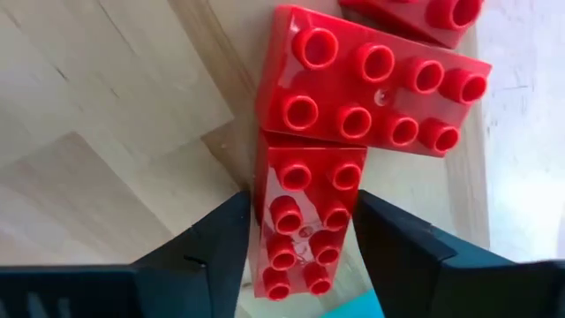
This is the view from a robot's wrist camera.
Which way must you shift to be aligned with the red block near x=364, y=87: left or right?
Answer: right
